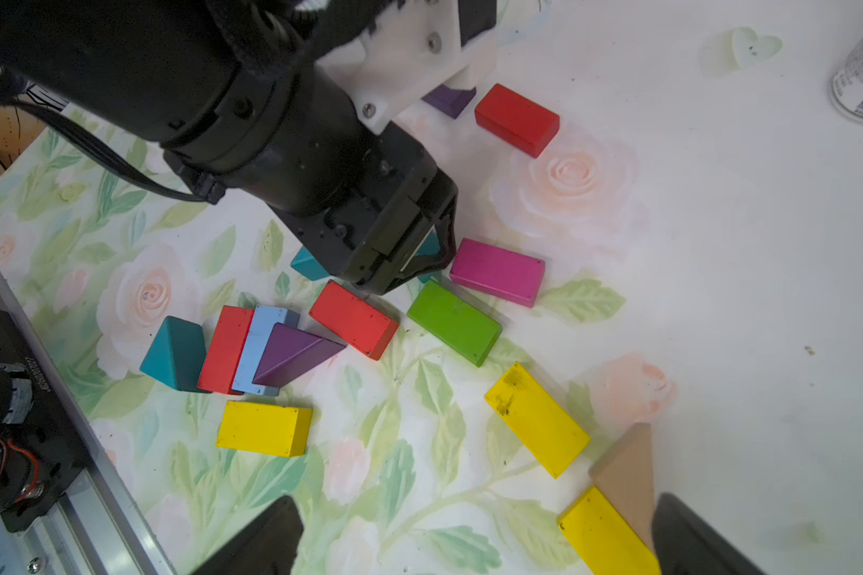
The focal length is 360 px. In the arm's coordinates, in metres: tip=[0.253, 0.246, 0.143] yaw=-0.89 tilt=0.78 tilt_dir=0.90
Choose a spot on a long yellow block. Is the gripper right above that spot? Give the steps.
Long yellow block: pixel (537, 417)
Where the gripper would land: (521, 459)
Gap right in the picture ≈ 0.011 m
Gap up in the picture ≈ 0.023 m
Picture right, in the arm's axes = (cos(yaw), sin(yaw)) = (cos(-0.89), sin(-0.89)) = (0.629, -0.777)
Picture up, in the arm's axes = (-sin(yaw), cos(yaw)) = (0.777, 0.629)
Move = gap right · picture right + gap up · picture up = 0.011 · (0.629, -0.777) + 0.023 · (0.777, 0.629) = (0.025, 0.006) m
New position = tip + move = (0.253, 0.246) + (0.025, 0.006) = (0.278, 0.252) m
Length of the move = √(0.025² + 0.006²) = 0.026 m
Lined up (within 0.02 m)? 0.026 ≥ 0.02, so no
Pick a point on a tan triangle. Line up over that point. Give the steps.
Tan triangle: pixel (628, 476)
Where the gripper would land: (521, 459)
Gap right in the picture ≈ 0.056 m
Gap up in the picture ≈ -0.003 m
Picture right, in the arm's axes = (cos(yaw), sin(yaw)) = (cos(-0.89), sin(-0.89)) = (0.629, -0.777)
Picture up, in the arm's axes = (-sin(yaw), cos(yaw)) = (0.777, 0.629)
Move = gap right · picture right + gap up · picture up = 0.056 · (0.629, -0.777) + (-0.003) · (0.777, 0.629) = (0.033, -0.045) m
New position = tip + move = (0.253, 0.246) + (0.033, -0.045) = (0.286, 0.201) m
Length of the move = √(0.033² + (-0.045)²) = 0.056 m
Lined up to begin with (within 0.02 m)? 0.056 ≥ 0.02, so no
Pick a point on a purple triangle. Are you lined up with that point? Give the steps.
Purple triangle: pixel (293, 353)
Where the gripper would land: (521, 459)
Gap right in the picture ≈ -0.146 m
Gap up in the picture ≈ 0.061 m
Picture right, in the arm's axes = (cos(yaw), sin(yaw)) = (cos(-0.89), sin(-0.89)) = (0.629, -0.777)
Picture up, in the arm's axes = (-sin(yaw), cos(yaw)) = (0.777, 0.629)
Move = gap right · picture right + gap up · picture up = -0.146 · (0.629, -0.777) + 0.061 · (0.777, 0.629) = (-0.044, 0.152) m
New position = tip + move = (0.253, 0.246) + (-0.044, 0.152) = (0.209, 0.398) m
Length of the move = √((-0.044)² + 0.152²) = 0.158 m
Lined up (within 0.02 m)? 0.158 ≥ 0.02, so no
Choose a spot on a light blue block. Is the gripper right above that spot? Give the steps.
Light blue block: pixel (260, 348)
Where the gripper would land: (521, 459)
Gap right in the picture ≈ -0.183 m
Gap up in the picture ≈ 0.067 m
Picture right, in the arm's axes = (cos(yaw), sin(yaw)) = (cos(-0.89), sin(-0.89)) = (0.629, -0.777)
Picture up, in the arm's axes = (-sin(yaw), cos(yaw)) = (0.777, 0.629)
Move = gap right · picture right + gap up · picture up = -0.183 · (0.629, -0.777) + 0.067 · (0.777, 0.629) = (-0.063, 0.184) m
New position = tip + move = (0.253, 0.246) + (-0.063, 0.184) = (0.190, 0.430) m
Length of the move = √((-0.063)² + 0.184²) = 0.194 m
Lined up (within 0.02 m)? 0.194 ≥ 0.02, so no
